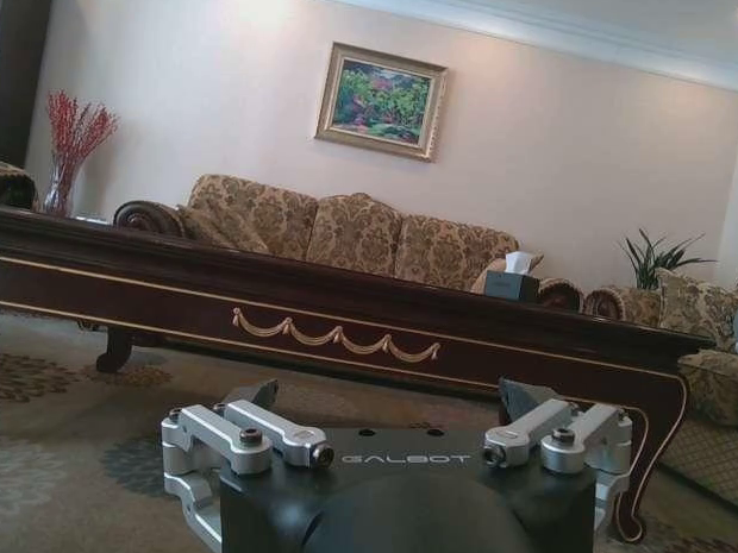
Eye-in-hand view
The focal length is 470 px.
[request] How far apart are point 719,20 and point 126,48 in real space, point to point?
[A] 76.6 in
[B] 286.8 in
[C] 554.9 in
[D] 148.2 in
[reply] D
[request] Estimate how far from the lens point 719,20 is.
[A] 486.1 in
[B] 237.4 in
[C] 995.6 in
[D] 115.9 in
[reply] D
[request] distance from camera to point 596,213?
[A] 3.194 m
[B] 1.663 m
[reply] A
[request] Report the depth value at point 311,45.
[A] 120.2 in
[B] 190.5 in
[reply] A
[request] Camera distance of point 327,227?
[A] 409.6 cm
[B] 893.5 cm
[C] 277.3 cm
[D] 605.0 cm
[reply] C
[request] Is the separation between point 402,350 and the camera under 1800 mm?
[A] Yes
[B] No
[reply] A
